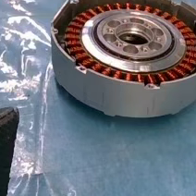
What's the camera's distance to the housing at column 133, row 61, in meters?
Approximately 0.190 meters.
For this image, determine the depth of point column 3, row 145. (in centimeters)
Point column 3, row 145 sits about 9.0 centimeters away.
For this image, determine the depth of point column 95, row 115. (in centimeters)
I'd estimate 19.9 centimeters.
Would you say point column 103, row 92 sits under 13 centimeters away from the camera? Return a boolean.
false
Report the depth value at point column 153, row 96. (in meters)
The depth is 0.178 meters.
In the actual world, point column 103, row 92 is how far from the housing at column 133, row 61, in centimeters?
About 2.5 centimeters, straight-line.
